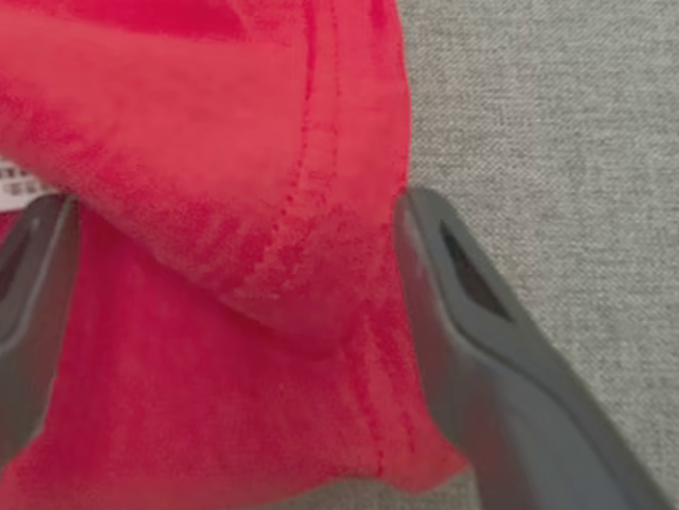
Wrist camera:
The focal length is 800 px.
**Question:** Give me the range from the camera to the spot at (508, 20).
[a] 4.7 cm [b] 16.3 cm [c] 8.8 cm [d] 30.4 cm
**Answer:** [b]

**Question:** Give me the range from the camera to the spot at (542, 25).
[a] 4.4 cm [b] 31.4 cm [c] 16.3 cm [d] 8.5 cm
**Answer:** [c]

**Question:** Give me the range from the camera to the spot at (676, 39).
[a] 10.4 cm [b] 25.7 cm [c] 16.3 cm [d] 6.6 cm
**Answer:** [c]

**Question:** Give me the range from the camera to the spot at (524, 372).
[a] 18.8 cm [b] 28.4 cm [c] 12.5 cm [d] 8.3 cm
**Answer:** [d]

**Question:** Give me the range from the camera to the spot at (276, 92).
[a] 26.0 cm [b] 6.3 cm [c] 3.1 cm [d] 12.8 cm
**Answer:** [d]

**Question:** Give me the range from the camera to the spot at (599, 29).
[a] 16.3 cm [b] 63.1 cm [c] 124.0 cm [d] 32.1 cm
**Answer:** [a]

**Question:** For this image, determine the depth of the spot at (118, 507).
[a] 13.4 cm [b] 9.0 cm
**Answer:** [a]

